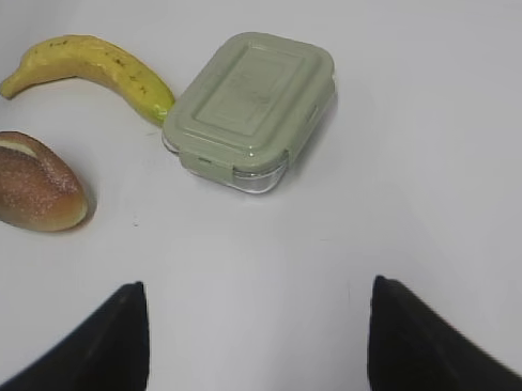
- do i go right to grab the banana?
- no
- I need to line up with the bread. How far sideways? Round it.
- left 7 inches
- Moving forward 30 inches along where it's aimed, does the hand stay short of the banana?
- no
